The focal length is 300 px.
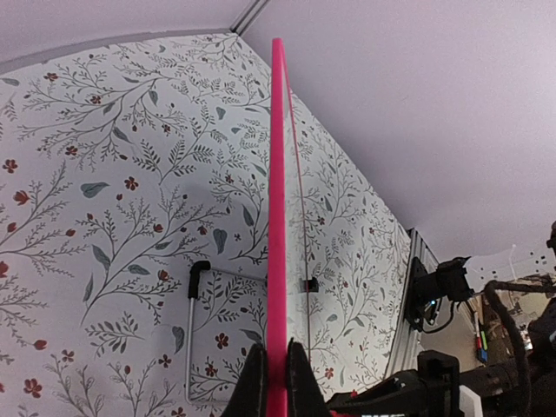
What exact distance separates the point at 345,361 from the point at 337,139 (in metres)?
0.545

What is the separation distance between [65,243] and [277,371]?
0.252 m

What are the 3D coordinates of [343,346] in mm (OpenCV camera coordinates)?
(101, 209, 397)

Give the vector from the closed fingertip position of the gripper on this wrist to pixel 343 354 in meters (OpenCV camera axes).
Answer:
(0.099, 0.167, 0.295)

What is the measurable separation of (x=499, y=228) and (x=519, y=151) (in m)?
0.224

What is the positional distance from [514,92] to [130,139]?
752 millimetres

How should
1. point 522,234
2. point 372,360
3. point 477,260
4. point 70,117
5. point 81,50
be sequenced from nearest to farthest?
point 70,117 → point 81,50 → point 372,360 → point 477,260 → point 522,234

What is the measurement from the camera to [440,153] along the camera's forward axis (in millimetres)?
641

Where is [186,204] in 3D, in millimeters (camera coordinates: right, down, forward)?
(-108, 0, 347)

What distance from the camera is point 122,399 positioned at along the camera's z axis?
19.9 cm

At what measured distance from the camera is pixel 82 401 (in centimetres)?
17.6

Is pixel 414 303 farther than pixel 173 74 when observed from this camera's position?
Yes

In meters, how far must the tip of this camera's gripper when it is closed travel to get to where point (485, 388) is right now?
0.208

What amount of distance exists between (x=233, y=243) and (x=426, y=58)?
57.1 cm

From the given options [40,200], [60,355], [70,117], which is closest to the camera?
[60,355]

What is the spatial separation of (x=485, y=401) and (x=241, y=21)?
0.860 metres

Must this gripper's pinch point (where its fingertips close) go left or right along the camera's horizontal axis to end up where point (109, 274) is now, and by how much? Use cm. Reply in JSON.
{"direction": "left", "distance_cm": 16.0}

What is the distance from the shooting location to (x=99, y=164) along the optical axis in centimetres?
29.2

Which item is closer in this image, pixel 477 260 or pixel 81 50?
pixel 81 50

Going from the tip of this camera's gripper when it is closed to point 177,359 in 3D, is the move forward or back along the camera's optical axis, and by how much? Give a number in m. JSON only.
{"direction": "forward", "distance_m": 0.158}

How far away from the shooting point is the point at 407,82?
0.597 m

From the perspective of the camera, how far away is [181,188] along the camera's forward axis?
0.351 meters

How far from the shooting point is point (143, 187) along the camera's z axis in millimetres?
318

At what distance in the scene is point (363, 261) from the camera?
0.528m

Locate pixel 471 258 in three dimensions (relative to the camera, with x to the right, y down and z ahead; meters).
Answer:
(0.389, 0.107, 0.494)

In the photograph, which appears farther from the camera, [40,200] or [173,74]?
[173,74]

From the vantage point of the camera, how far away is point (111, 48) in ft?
1.235
